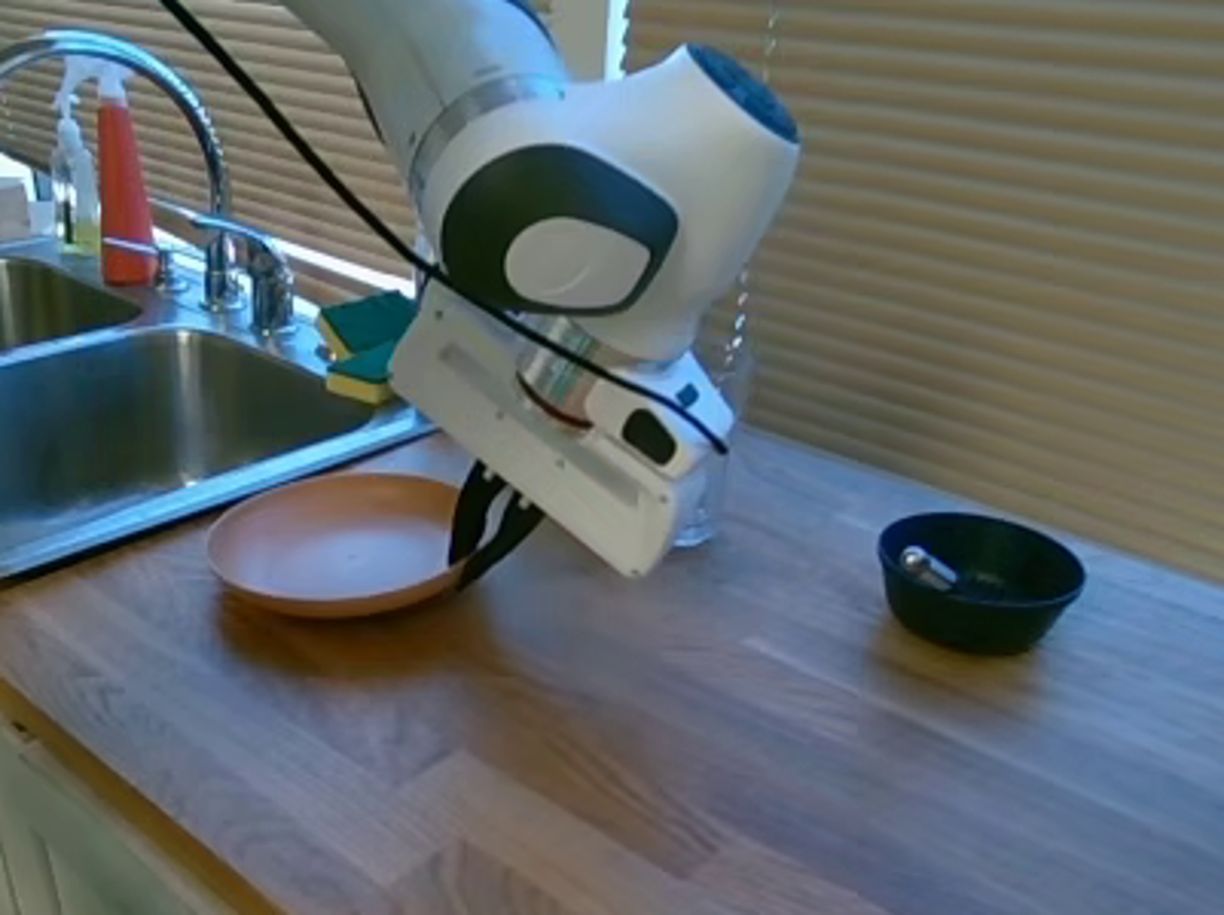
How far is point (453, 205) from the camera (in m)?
0.51
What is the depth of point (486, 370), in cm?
67.5
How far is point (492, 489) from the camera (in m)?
0.72
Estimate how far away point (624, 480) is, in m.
0.66
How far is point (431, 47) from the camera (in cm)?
54.7
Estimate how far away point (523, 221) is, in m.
0.50
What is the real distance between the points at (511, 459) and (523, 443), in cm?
1.3
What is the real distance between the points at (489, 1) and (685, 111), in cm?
11.4
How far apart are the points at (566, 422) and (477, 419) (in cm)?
6.5
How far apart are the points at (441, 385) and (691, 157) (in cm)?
21.4
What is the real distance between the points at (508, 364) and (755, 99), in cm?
19.4
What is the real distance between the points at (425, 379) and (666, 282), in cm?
17.5
